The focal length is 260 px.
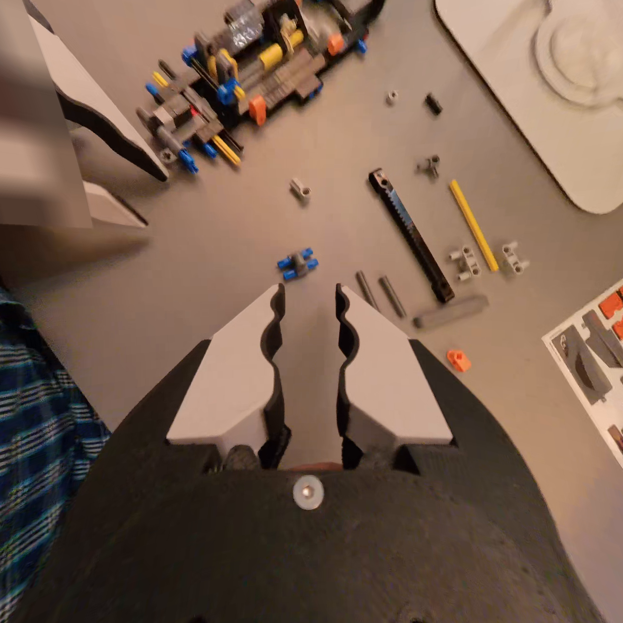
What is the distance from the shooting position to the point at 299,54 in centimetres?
17.7

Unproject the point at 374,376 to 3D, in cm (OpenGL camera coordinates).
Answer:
(1.9, -2.0, -7.9)

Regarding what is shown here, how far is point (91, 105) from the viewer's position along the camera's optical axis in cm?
12.4

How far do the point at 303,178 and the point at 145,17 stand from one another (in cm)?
14.8

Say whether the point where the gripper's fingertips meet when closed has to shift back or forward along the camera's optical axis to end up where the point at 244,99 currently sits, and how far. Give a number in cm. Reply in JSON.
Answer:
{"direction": "forward", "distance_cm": 2.1}

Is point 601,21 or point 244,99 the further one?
point 601,21

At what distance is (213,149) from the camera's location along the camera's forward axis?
165 millimetres

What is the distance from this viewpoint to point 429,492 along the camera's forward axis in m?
0.050

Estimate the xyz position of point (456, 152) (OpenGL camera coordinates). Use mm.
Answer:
(109, 120, -197)

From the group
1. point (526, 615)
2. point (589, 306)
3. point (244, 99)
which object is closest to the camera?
point (526, 615)

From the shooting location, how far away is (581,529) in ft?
0.593

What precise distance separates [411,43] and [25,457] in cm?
34.7

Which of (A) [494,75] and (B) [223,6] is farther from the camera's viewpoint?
(A) [494,75]

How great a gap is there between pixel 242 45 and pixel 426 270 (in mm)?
190

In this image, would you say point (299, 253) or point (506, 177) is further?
point (506, 177)

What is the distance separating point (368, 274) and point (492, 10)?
24.2 cm

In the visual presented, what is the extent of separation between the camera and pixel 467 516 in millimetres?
46

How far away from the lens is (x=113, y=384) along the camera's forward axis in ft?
0.494

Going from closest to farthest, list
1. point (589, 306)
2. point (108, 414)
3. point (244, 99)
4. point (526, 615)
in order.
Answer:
1. point (526, 615)
2. point (108, 414)
3. point (244, 99)
4. point (589, 306)

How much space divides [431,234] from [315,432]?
0.517ft

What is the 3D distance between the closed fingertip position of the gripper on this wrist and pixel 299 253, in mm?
24

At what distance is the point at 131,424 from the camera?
65 mm

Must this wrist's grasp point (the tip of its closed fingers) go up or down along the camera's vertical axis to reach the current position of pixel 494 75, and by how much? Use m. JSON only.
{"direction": "up", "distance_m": 0.168}

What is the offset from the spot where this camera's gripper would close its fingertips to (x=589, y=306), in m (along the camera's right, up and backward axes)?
(0.211, -0.011, -0.046)

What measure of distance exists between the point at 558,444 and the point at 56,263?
1.139 feet

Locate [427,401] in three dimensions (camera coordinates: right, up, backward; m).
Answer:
(0.032, -0.025, -0.072)

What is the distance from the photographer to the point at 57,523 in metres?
0.127
